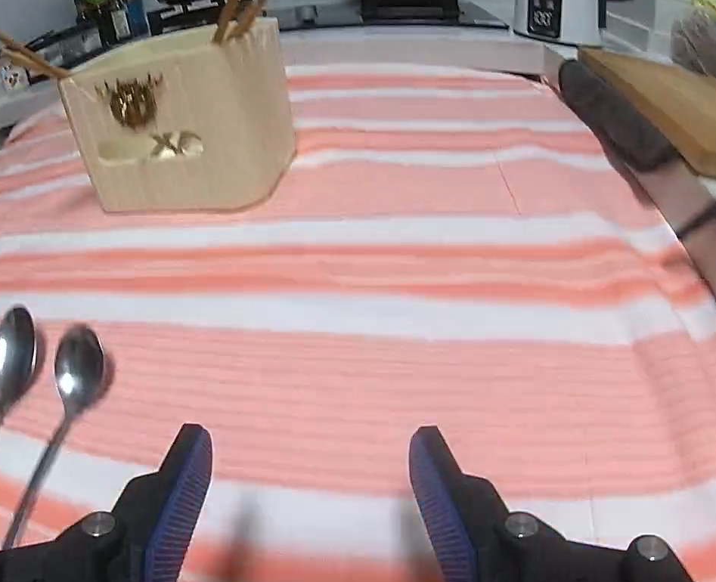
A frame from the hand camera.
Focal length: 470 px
Prompt: What is the depth value of point (x=548, y=561)?
Response: 67 mm

Prompt: Depth of point (x=397, y=496) from the viewer?
Response: 164 mm

Prompt: From where this photo was taken, how far away is point (x=587, y=512)?
Response: 149 mm

